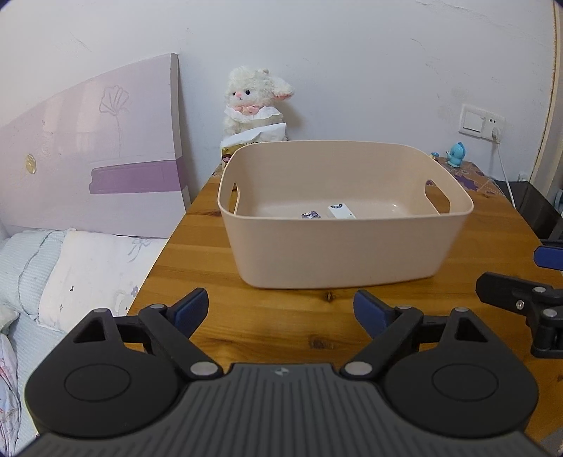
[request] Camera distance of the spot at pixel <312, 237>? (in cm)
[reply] 24.6 cm
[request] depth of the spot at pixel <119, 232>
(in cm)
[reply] 80.2 cm
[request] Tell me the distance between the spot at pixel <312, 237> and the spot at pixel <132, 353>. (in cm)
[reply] 20.1 cm
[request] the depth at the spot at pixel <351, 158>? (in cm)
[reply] 40.6 cm
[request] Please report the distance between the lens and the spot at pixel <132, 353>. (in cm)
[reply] 5.9 cm
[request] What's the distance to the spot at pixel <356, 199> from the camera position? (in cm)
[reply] 44.8 cm
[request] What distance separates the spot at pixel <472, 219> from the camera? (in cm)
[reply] 42.5 cm
